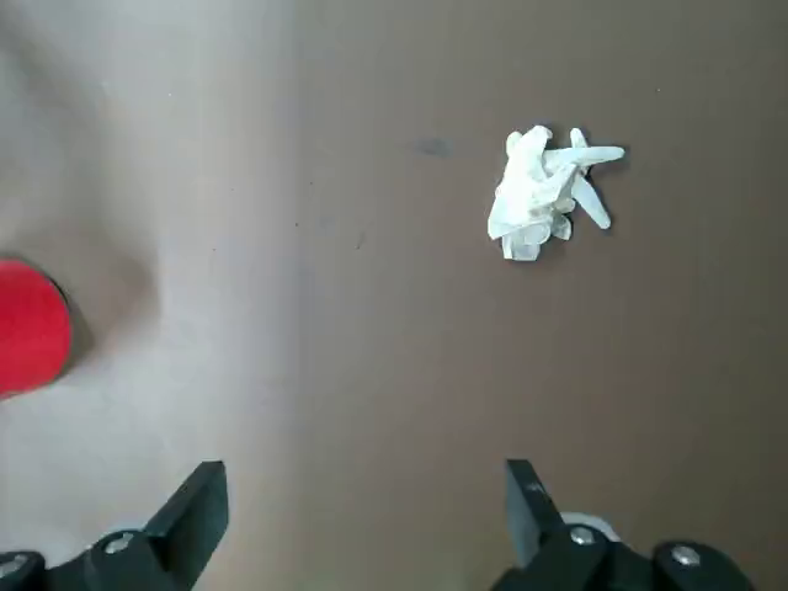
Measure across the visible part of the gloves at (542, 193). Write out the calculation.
Real size ≈ 13.1 cm
Endpoints: (498, 185), (604, 206)
Apparent size = √((604 - 498)² + (206 - 185)²) = 108 px
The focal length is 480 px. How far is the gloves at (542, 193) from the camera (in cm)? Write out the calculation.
Depth = focal length × real size / apparent size = 480 × 13.1 / 108 = 58.2 cm
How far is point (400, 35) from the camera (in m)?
0.581
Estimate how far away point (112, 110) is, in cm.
61.3
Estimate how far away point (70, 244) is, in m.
0.635
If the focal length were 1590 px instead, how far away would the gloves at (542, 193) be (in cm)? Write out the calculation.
Depth = focal length × real size / apparent size = 1590 × 13.1 / 108 = 192.9 cm
